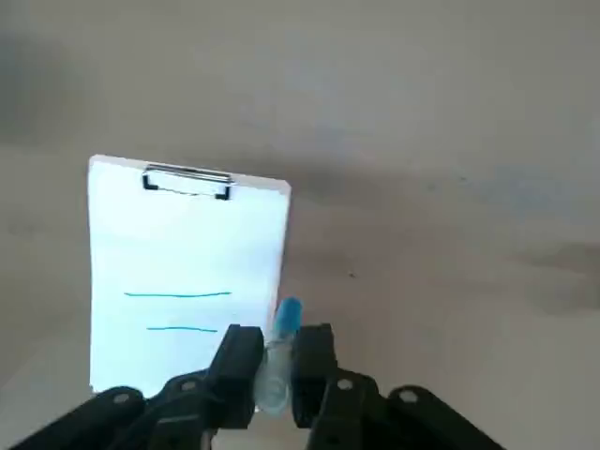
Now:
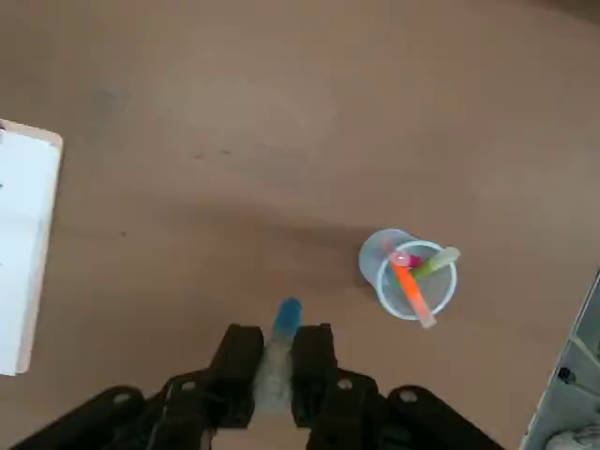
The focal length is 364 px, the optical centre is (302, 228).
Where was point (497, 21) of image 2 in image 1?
out of view
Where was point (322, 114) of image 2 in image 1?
[573, 124]
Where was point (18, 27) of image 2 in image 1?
[244, 74]
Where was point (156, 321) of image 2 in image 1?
[384, 355]
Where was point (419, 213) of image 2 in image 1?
out of view
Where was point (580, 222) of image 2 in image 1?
out of view
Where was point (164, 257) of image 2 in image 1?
[394, 293]
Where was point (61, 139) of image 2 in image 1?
[289, 185]
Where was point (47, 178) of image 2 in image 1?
[277, 227]
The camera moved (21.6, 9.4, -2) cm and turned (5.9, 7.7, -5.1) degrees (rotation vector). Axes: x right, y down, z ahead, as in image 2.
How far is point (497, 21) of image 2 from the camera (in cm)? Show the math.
Match in image 1: out of view, so can't triangulate
Depth by eye ≈ 44.3 cm
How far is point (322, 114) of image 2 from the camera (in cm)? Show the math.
Match in image 1: (573, 124)
Lens distortion: small
Without the rotation = (573, 124) rotated by (-5.9, -7.7, 5.1) degrees = (505, 190)
Parallax in x = 505 − 322 = 183 px
Pixels from centre = 505 − 302 = 203 px
Depth = (focal length × move right − pixels from centre × move ahead) ÷ parallax = (364 × 21.6 − 203 × (-2)) ÷ 183 = (7862.4 − (-406)) ÷ 183 = 8268.4 ÷ 183 = 45.2 cm
